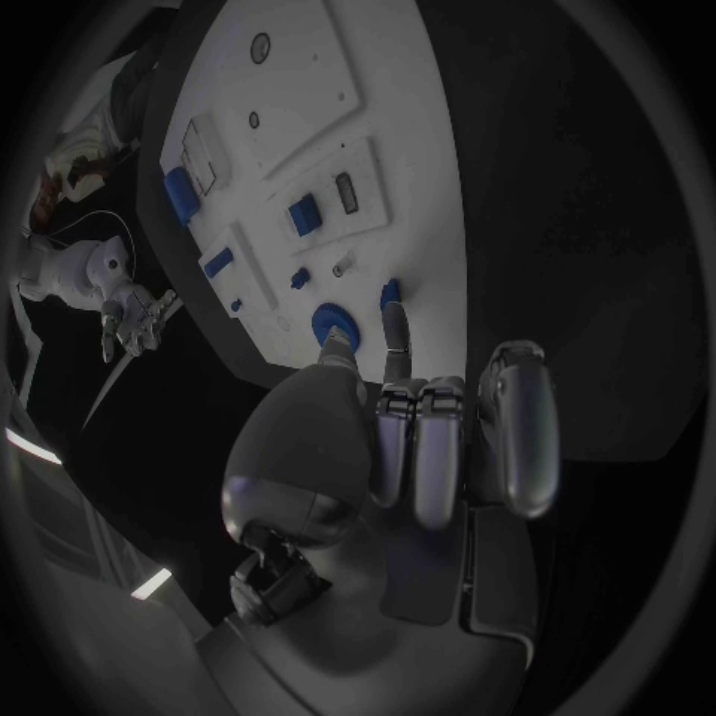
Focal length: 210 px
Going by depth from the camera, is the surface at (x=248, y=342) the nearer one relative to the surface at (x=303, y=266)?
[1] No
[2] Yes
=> 1
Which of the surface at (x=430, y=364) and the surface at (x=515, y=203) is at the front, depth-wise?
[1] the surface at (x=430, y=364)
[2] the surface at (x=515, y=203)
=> 2
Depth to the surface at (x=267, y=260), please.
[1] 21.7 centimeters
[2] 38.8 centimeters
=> 1
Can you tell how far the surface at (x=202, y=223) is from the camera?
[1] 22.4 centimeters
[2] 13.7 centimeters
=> 1
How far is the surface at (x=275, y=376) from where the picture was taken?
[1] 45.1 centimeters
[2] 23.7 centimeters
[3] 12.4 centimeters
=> 1
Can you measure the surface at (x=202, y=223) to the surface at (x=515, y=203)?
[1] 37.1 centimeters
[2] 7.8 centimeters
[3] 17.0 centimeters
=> 1
